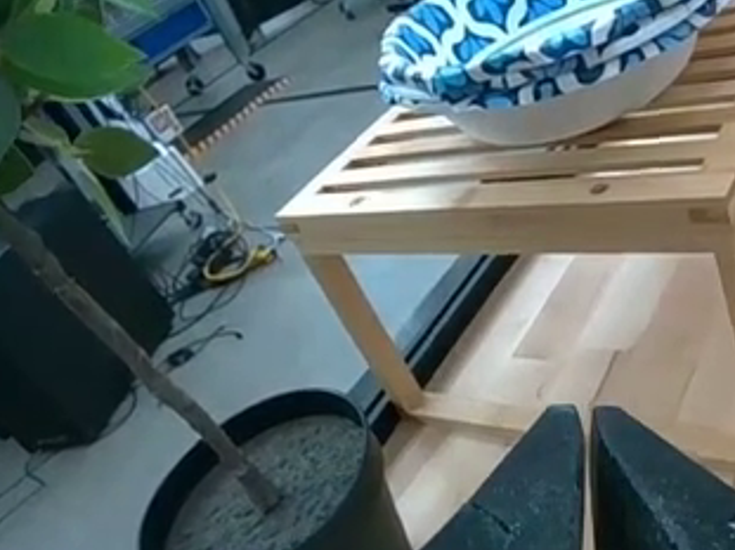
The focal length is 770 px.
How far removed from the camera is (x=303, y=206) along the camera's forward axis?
430 millimetres

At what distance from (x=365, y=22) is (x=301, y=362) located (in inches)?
142.51

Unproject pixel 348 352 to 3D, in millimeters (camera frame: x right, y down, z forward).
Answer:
(-46, 227, 2264)

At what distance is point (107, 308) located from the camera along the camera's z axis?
267.3cm

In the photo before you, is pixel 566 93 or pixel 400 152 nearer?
pixel 566 93

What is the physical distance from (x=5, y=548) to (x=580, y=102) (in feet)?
7.751

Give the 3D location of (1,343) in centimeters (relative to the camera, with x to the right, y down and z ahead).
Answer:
(-99.2, 19.3, 233.0)

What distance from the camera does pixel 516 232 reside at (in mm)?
337

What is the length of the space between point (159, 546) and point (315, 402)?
100 millimetres

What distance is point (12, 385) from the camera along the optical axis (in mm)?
2440

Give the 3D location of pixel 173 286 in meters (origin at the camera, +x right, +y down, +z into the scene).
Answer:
(-0.734, 0.050, 3.184)

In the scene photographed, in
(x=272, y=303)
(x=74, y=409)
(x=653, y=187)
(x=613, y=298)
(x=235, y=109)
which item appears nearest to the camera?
(x=653, y=187)

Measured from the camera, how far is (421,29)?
1.382ft

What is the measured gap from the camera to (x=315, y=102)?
4.400m

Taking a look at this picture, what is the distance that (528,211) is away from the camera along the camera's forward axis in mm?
327

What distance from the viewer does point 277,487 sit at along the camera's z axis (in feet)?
1.274

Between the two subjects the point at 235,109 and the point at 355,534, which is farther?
the point at 235,109

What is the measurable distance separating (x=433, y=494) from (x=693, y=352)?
17.9 centimetres

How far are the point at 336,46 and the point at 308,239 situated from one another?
198.18 inches

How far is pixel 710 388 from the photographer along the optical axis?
0.411m

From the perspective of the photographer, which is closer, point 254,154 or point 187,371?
point 187,371

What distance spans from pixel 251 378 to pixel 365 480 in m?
2.072

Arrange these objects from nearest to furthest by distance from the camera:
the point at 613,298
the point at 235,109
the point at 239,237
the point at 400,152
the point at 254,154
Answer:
the point at 400,152
the point at 613,298
the point at 239,237
the point at 254,154
the point at 235,109
